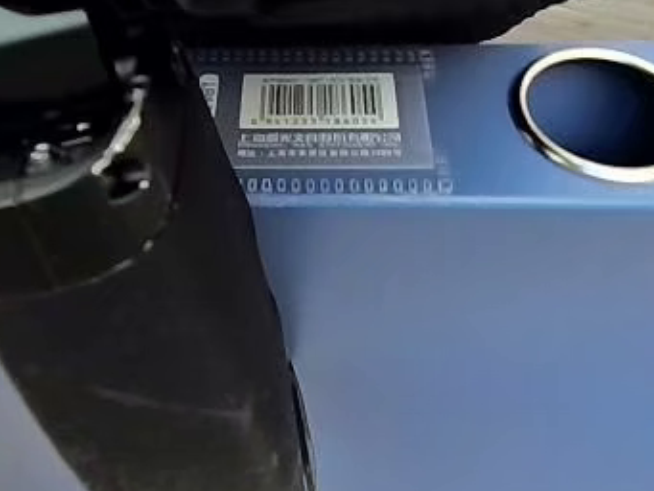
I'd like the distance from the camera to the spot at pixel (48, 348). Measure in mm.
approx. 62 mm
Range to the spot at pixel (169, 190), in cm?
approx. 5.5 cm
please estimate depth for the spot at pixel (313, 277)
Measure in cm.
approx. 8.6 cm
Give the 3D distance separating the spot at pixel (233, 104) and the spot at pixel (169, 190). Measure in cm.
approx. 3.3 cm
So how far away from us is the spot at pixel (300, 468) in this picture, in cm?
approx. 9.5 cm
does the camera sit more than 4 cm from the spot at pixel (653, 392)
yes
